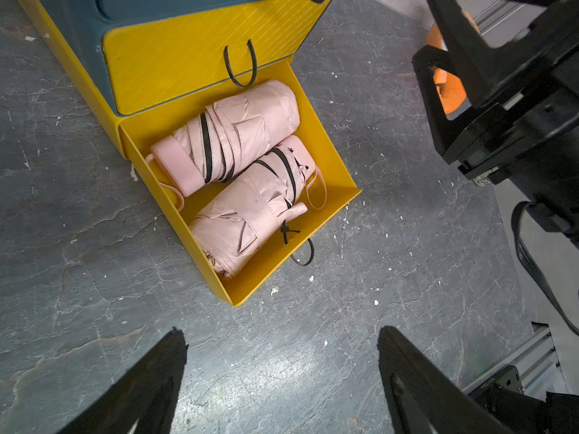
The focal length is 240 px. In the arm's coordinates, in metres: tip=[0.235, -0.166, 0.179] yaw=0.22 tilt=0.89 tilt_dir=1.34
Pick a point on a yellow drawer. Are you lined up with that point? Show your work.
Yellow drawer: at (163, 58)
Spot straight below the gripper: (201, 311)
Offset right in the image ≈ -0.059 m
Offset up in the image ≈ 0.141 m
Image right, in the arm's axes = (cos(yaw), sin(yaw)) = (cos(0.22), sin(0.22)) = (0.976, 0.218)
Image up, in the arm's axes = (-sin(yaw), cos(yaw)) = (-0.218, 0.976)
Move = offset right * image right + offset up * image up = -0.059 * (0.976, 0.218) + 0.141 * (-0.218, 0.976) = (-0.088, 0.125) m
Target = tip + move = (0.235, -0.166) + (-0.088, 0.125) = (0.147, -0.041) m
Distance to move = sqrt((-0.088)^2 + 0.125^2) = 0.153 m
Lined up (within 0.02 m)? 0.153 >= 0.02, so no
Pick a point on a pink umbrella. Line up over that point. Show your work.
Pink umbrella: at (245, 124)
Spot straight below the gripper: (201, 311)
Offset right in the image ≈ 0.019 m
Offset up in the image ≈ 0.170 m
Image right, in the arm's axes = (cos(yaw), sin(yaw)) = (cos(0.22), sin(0.22)) = (0.976, 0.218)
Image up, in the arm's axes = (-sin(yaw), cos(yaw)) = (-0.218, 0.976)
Move = offset right * image right + offset up * image up = 0.019 * (0.976, 0.218) + 0.170 * (-0.218, 0.976) = (-0.019, 0.170) m
Target = tip + move = (0.235, -0.166) + (-0.019, 0.170) = (0.216, 0.004) m
Distance to move = sqrt((-0.019)^2 + 0.170^2) = 0.171 m
Lined up before the move (within 0.02 m)? 0.171 >= 0.02, so no
